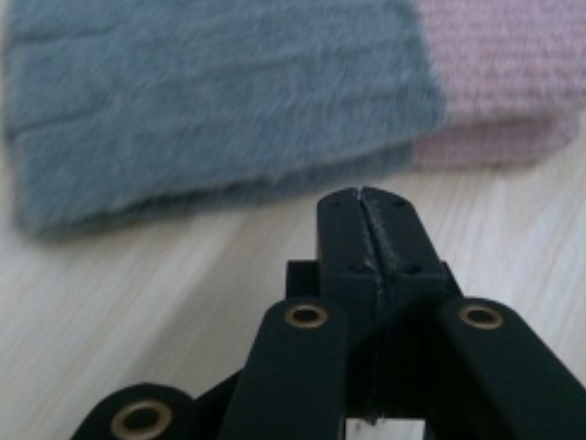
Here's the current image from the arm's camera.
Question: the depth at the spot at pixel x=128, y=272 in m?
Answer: 0.129 meters

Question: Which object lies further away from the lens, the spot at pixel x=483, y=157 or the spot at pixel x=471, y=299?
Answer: the spot at pixel x=483, y=157

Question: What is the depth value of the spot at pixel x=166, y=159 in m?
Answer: 0.132 meters

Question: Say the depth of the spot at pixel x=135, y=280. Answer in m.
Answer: 0.128 meters

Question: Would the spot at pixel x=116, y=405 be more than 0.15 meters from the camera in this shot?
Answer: no

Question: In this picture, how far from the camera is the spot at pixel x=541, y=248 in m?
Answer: 0.146 meters

